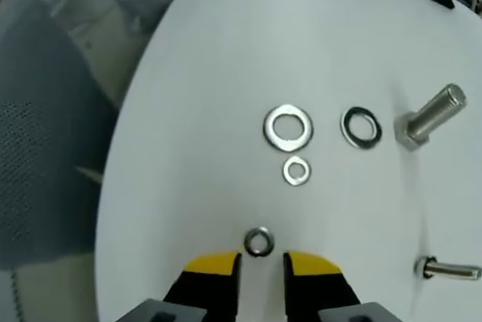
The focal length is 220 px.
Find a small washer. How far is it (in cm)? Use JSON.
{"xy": [294, 182], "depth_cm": 13.9}
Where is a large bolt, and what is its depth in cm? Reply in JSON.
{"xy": [415, 126], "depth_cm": 13.0}
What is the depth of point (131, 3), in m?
0.186
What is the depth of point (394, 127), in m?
0.150
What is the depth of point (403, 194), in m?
0.133
